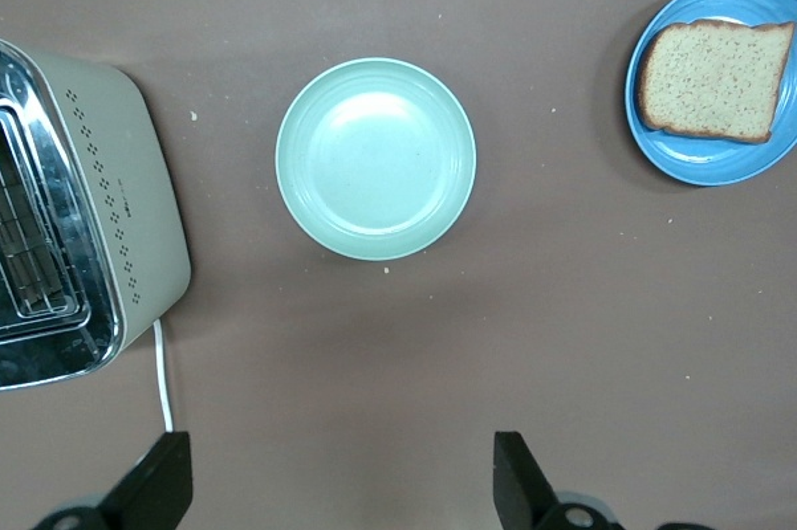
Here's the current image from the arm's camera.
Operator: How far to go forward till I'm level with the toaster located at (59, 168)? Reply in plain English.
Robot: Only counting the approach direction, the toaster located at (59, 168) is forward of the fingertip plane by 19.1 cm.
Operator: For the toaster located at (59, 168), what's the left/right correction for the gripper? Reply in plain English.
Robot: To be in line with the toaster located at (59, 168), the fingertips should slide 20.6 cm left.
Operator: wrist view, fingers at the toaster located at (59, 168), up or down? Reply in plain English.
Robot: To line up on the toaster located at (59, 168), the camera view shows the gripper should go up.
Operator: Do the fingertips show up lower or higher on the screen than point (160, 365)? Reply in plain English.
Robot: In the image, the fingertips appear lower than point (160, 365).
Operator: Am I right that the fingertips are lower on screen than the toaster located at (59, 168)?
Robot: Yes.
